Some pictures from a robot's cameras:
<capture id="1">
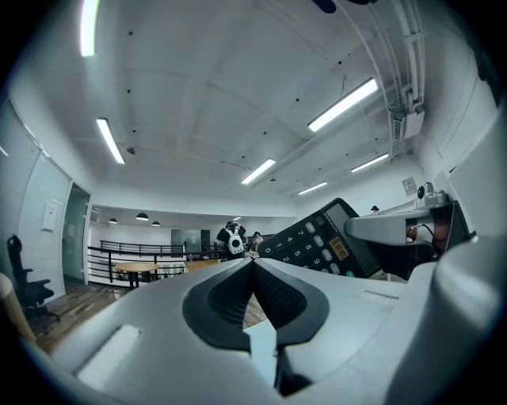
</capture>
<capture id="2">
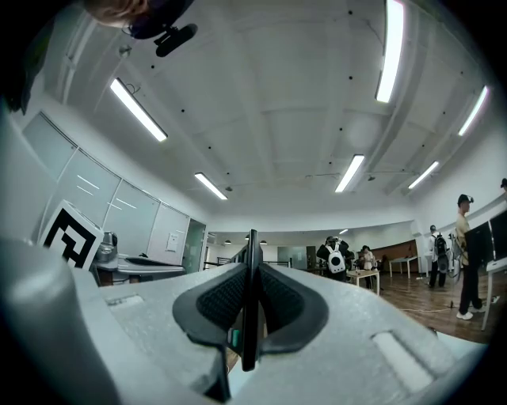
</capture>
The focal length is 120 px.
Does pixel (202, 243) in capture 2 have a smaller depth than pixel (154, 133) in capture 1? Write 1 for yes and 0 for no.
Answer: 0
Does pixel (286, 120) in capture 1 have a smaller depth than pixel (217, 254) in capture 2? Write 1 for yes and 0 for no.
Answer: 1
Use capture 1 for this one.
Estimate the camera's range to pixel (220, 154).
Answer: About 3.18 metres.
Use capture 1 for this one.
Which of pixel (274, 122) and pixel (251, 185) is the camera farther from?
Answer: Pixel (251, 185).
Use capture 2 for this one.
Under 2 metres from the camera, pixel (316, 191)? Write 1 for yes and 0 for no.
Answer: 0
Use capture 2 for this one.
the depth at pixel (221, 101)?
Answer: About 1.68 metres.
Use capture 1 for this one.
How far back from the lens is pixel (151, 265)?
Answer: About 1.97 metres.
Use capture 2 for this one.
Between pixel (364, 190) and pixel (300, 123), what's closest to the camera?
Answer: Pixel (300, 123).
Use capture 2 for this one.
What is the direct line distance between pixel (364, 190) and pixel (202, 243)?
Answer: About 5.99 metres.
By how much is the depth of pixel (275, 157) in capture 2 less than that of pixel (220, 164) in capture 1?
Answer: 0.70 metres.
